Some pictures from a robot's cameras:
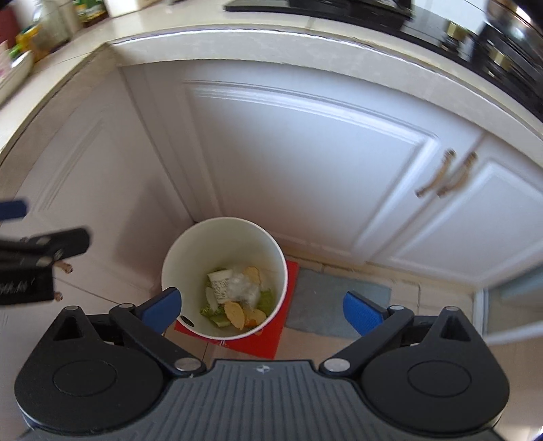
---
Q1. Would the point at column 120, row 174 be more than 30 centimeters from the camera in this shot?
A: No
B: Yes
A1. B

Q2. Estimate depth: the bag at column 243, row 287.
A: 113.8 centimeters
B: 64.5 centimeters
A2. B

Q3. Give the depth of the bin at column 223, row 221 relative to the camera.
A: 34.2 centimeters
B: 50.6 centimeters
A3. B

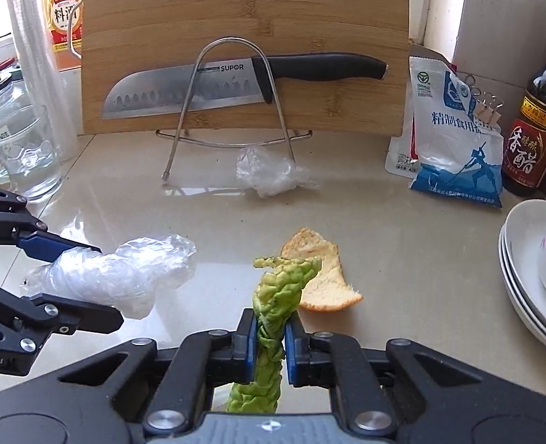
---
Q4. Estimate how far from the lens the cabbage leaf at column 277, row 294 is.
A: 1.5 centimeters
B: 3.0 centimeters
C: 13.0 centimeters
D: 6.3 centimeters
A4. C

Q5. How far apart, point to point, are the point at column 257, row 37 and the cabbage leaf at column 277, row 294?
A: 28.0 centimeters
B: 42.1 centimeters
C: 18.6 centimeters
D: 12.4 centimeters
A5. A

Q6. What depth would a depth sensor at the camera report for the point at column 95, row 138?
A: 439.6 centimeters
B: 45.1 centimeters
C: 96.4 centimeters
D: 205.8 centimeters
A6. B

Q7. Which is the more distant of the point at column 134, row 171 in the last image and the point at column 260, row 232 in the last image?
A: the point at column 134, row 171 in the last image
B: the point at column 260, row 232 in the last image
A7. A

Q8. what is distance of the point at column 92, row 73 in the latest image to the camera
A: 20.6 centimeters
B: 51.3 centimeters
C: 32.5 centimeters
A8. C

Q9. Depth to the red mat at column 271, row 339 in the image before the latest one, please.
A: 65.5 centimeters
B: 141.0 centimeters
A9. A

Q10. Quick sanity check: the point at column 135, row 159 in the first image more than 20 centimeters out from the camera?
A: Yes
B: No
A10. A

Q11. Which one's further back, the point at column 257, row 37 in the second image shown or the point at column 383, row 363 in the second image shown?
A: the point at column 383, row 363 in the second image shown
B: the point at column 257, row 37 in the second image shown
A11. B

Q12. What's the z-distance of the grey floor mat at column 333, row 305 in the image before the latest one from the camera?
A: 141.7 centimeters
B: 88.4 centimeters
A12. B

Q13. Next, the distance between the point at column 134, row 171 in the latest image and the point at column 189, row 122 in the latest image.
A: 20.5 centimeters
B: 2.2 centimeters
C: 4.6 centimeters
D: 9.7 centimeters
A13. D

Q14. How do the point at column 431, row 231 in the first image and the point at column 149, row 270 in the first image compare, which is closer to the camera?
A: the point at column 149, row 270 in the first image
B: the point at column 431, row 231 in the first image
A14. B

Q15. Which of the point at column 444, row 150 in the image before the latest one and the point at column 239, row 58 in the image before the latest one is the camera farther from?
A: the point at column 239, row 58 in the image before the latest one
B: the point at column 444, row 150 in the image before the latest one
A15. B

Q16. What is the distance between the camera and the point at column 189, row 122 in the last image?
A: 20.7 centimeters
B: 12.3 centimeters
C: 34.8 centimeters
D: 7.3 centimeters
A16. C

